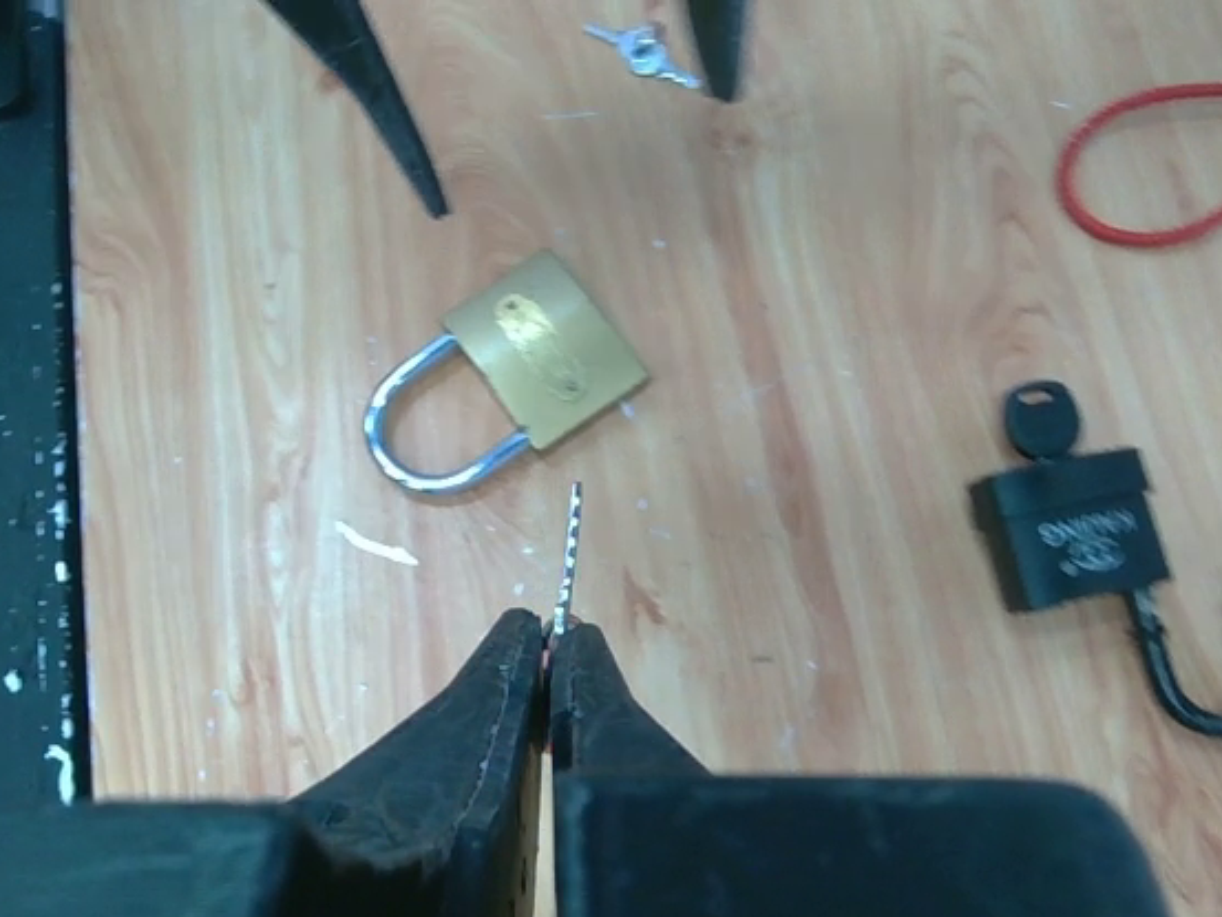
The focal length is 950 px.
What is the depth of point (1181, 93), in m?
0.369
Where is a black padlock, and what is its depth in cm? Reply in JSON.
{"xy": [1064, 513], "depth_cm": 31.5}
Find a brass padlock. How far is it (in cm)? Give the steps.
Location: (555, 363)
Edge pixels: (378, 464), (600, 311)
Size in pixels = √((600 - 378)² + (464 - 311)²) = 270 px
True size ≈ 10.0 cm
Depth = focal length × true size / size in pixels = 950 × 10.0 / 270 = 35.2 cm
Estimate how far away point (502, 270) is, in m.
0.377
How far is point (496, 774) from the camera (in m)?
0.086
